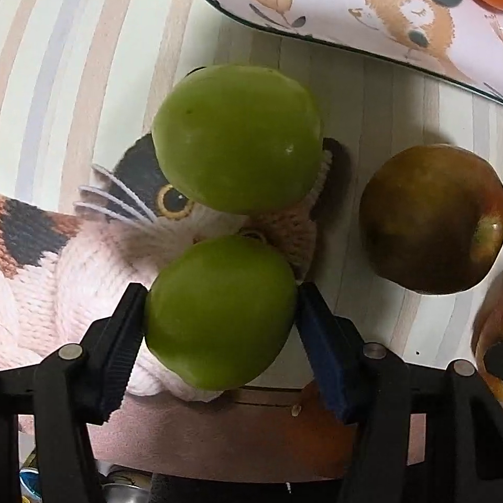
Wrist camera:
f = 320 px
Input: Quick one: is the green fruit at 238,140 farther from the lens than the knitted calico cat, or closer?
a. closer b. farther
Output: a
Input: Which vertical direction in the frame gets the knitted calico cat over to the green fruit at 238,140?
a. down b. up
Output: b
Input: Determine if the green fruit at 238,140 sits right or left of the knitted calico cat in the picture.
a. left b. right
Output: b
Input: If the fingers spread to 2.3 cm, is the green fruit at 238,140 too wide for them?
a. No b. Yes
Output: b
